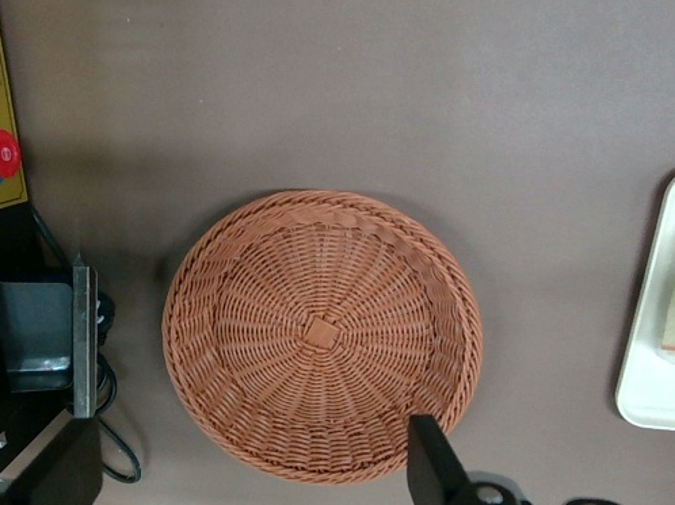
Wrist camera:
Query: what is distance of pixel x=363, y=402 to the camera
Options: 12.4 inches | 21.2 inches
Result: 21.2 inches
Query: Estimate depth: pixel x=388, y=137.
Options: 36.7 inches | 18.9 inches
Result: 18.9 inches
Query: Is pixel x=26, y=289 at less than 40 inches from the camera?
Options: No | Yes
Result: Yes
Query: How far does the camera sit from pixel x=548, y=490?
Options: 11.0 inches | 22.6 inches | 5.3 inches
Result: 22.6 inches
